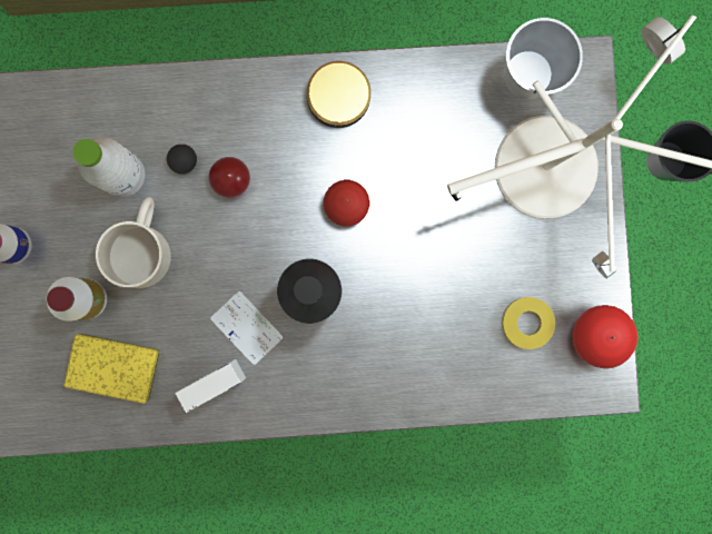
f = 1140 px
Input: Which is nearer in depth, point (x=630, y=170) or the bottle seen at (x=109, y=166)?
Output: the bottle seen at (x=109, y=166)
Input: Is point (x=230, y=191) more in the foreground than point (x=186, y=6)? Write 1 for yes and 0 for no.
Output: 1
Input: So how far away from us is the cup seen at (x=542, y=58) in this picture (feet)?
Output: 4.8 feet
Input: what's the real distance the cup seen at (x=542, y=58) to the mug seen at (x=134, y=251)
(in feet)
Output: 1.9 feet
Input: Measure point (x=630, y=170) to the bottle seen at (x=109, y=166), straight line. (in feet)
Output: 4.4 feet
Input: how far away is point (x=110, y=276) from point (x=540, y=304)
(in feet)
Output: 1.8 feet
